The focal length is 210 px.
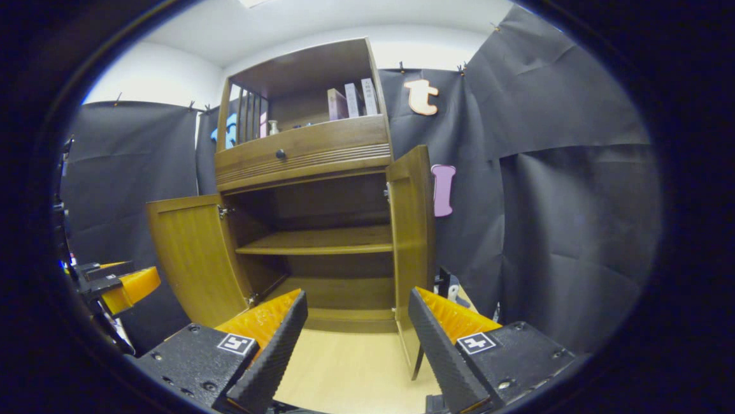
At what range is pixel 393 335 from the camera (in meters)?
0.535

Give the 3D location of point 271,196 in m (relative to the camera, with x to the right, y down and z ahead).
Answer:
(-0.452, -0.061, 0.881)

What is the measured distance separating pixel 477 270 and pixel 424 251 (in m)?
1.034

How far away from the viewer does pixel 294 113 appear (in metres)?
0.874

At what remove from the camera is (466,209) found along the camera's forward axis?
100.8 cm

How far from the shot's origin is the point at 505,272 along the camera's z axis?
0.863m

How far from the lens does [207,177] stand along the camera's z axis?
1027 millimetres

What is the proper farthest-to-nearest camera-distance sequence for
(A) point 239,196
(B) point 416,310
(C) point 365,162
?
(A) point 239,196, (C) point 365,162, (B) point 416,310

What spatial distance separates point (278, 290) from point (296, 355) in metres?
0.384

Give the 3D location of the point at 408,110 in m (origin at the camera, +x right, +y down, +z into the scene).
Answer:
(0.231, -0.599, 0.985)

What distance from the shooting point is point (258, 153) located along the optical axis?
0.509 m

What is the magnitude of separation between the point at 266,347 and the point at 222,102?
0.864 m

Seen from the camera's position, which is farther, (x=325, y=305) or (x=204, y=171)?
(x=204, y=171)

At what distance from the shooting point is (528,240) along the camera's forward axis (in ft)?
2.201

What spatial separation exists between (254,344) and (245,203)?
0.754 metres

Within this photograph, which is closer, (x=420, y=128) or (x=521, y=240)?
(x=521, y=240)

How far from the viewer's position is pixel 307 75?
70.0 cm

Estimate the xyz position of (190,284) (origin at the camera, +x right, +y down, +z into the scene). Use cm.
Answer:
(-51.5, 25.4, 37.6)

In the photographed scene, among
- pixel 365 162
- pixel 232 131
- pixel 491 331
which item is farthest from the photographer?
pixel 232 131

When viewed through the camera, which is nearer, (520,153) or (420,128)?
(520,153)

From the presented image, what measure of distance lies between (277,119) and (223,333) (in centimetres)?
107.9

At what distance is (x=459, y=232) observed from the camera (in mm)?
1018

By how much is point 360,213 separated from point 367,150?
441mm
